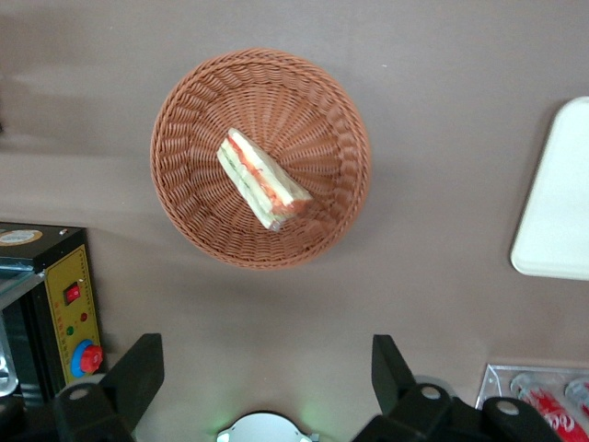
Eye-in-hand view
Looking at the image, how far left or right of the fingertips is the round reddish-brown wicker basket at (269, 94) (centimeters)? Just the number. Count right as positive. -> -2.4
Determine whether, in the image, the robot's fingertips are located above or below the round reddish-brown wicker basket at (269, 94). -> below
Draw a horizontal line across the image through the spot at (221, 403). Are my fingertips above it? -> yes
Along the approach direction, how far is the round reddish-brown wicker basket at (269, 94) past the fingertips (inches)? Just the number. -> 13.9
